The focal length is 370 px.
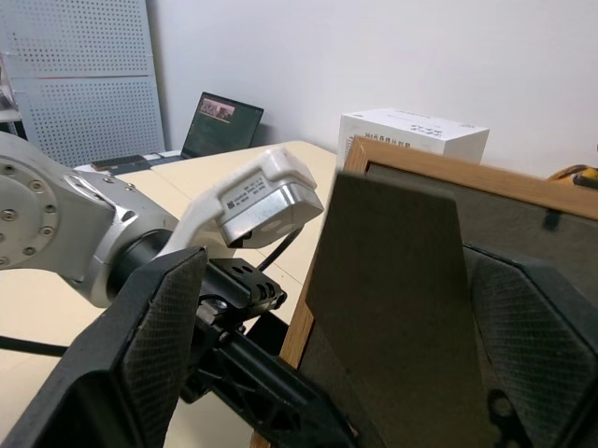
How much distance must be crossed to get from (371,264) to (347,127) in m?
0.496

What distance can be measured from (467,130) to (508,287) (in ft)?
1.597

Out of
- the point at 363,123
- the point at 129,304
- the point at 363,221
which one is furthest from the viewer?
the point at 363,123

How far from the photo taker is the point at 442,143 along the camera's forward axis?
45.5 centimetres

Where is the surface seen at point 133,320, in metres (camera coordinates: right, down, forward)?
(-0.029, 0.017, 0.064)

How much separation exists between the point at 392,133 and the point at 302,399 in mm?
441

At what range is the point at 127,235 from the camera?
18.2 cm

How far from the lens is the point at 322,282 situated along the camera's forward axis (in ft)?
0.323

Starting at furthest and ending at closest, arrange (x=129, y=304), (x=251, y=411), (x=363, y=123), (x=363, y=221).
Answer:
(x=363, y=123)
(x=251, y=411)
(x=363, y=221)
(x=129, y=304)

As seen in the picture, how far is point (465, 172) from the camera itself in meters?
0.141

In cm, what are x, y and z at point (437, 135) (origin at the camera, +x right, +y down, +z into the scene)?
(18.0, -11.3, 46.8)

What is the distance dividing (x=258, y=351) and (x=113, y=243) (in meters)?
0.093

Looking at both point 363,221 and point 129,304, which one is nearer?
point 129,304

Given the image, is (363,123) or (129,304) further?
(363,123)

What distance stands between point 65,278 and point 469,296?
189 mm

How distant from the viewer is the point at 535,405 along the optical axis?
0.225 ft

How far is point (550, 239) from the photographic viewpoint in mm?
133

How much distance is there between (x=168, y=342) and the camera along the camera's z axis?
0.244ft

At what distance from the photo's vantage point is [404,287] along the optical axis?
94 mm

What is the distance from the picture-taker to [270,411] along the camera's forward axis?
0.131 meters

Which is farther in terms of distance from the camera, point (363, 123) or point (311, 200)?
point (363, 123)

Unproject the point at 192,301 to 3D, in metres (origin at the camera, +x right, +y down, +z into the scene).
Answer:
(-0.026, 0.019, 0.092)

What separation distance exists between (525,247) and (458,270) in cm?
6.0
